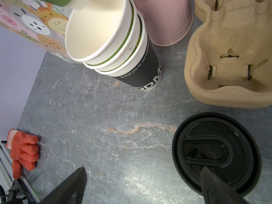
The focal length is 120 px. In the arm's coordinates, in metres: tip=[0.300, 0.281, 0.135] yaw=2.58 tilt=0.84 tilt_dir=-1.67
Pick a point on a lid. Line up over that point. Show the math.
Lid: pixel (215, 152)
Where the gripper would land: (175, 156)
Error right in the image: about 0.056 m
Error up in the image: about 0.011 m
Image right, in the arm's axes = (cos(yaw), sin(yaw)) = (cos(2.58), sin(2.58)) = (-0.846, 0.533)
Image up, in the arm's axes = (-sin(yaw), cos(yaw)) = (-0.533, -0.846)
Move = error right * image right + error up * image up = 0.056 * (-0.846, 0.533) + 0.011 * (-0.533, -0.846) = (-0.053, 0.021) m
Goal = tip + move = (0.300, 0.281) + (-0.053, 0.021) = (0.247, 0.302) m
Distance to move = sqrt((-0.053)^2 + 0.021^2) = 0.057 m
Lined up before the move (within 0.02 m)? 0.057 >= 0.02, so no
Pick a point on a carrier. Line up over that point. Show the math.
Carrier: pixel (245, 62)
Where the gripper would land: (175, 156)
Error right in the image: about 0.109 m
Error up in the image: about 0.119 m
Image right, in the arm's axes = (cos(yaw), sin(yaw)) = (cos(2.58), sin(2.58)) = (-0.846, 0.533)
Image up, in the arm's axes = (-sin(yaw), cos(yaw)) = (-0.533, -0.846)
Move = error right * image right + error up * image up = 0.109 * (-0.846, 0.533) + 0.119 * (-0.533, -0.846) = (-0.156, -0.043) m
Goal = tip + move = (0.300, 0.281) + (-0.156, -0.043) = (0.144, 0.238) m
Distance to move = sqrt((-0.156)^2 + (-0.043)^2) = 0.162 m
Lined up before the move (within 0.02 m)? 0.162 >= 0.02, so no
